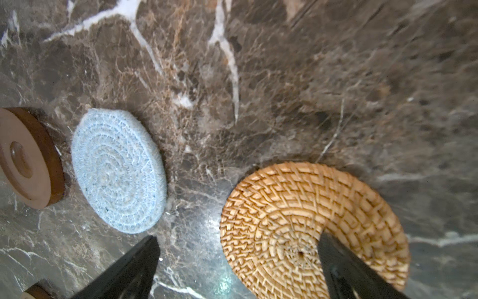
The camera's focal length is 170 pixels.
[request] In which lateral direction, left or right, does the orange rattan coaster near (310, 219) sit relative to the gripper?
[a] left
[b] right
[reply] b
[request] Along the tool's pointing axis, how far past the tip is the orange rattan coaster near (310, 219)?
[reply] 0.7 centimeters.
